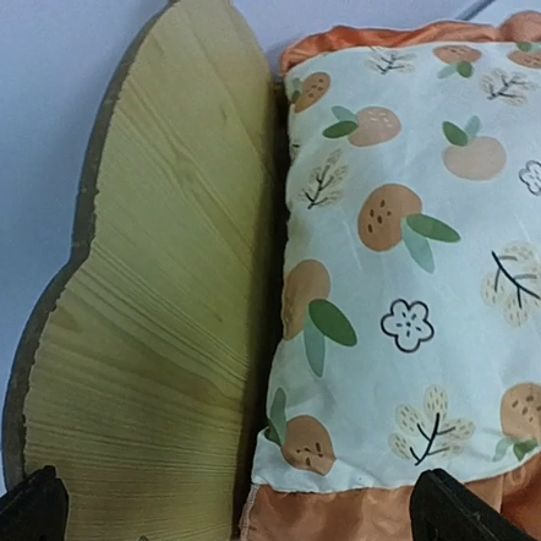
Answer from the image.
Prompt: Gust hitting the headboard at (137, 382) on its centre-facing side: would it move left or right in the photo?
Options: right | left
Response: left

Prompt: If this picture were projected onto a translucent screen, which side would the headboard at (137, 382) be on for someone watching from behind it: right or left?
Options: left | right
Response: right

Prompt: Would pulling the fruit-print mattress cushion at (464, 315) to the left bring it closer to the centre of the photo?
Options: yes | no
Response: yes

